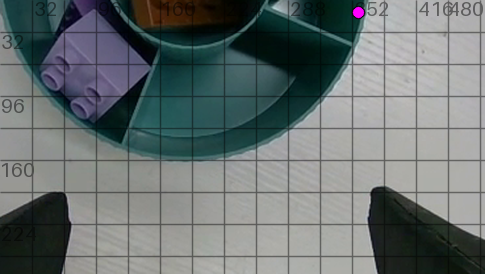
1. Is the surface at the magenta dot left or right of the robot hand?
right
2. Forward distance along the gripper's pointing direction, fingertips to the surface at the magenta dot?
4 inches
